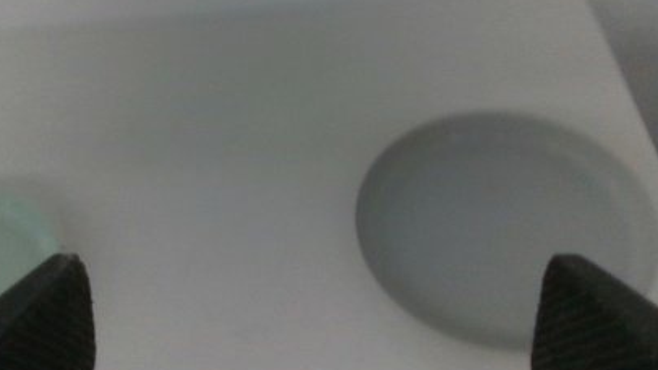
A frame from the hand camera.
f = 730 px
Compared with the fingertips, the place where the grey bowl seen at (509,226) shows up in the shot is higher.
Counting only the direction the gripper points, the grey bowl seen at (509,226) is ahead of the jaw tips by 12.7 inches.
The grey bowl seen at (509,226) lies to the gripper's right.
